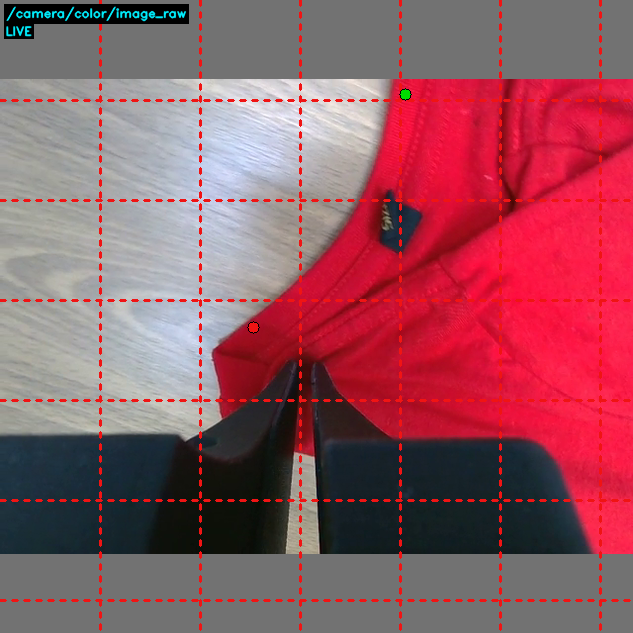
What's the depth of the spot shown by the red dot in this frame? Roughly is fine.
Approximately 6 inches

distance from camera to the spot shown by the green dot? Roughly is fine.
Approximately 5 inches

